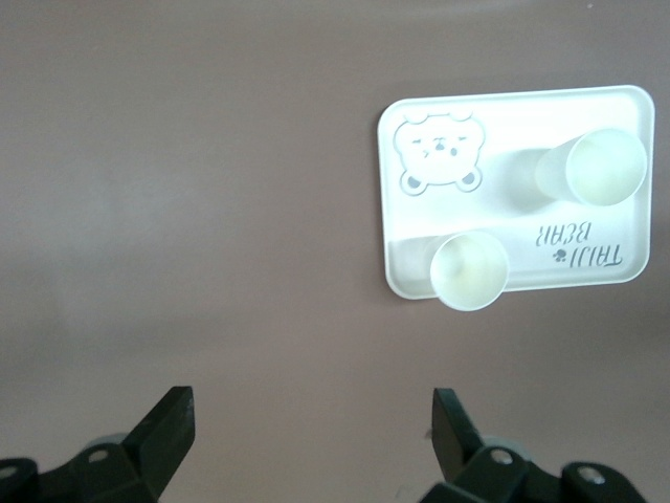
pixel <500, 190> camera range: 46.3 centimeters.
measured depth of pixel <610, 285>: 48.1 centimeters.
pixel <468, 462> z distance from camera: 10.7 centimeters.
estimated depth of pixel <83, 168>: 45.1 centimeters.
camera range to pixel <247, 323>: 47.9 centimeters.
dist pixel <336, 425> to pixel <162, 451>: 40.4 centimeters.
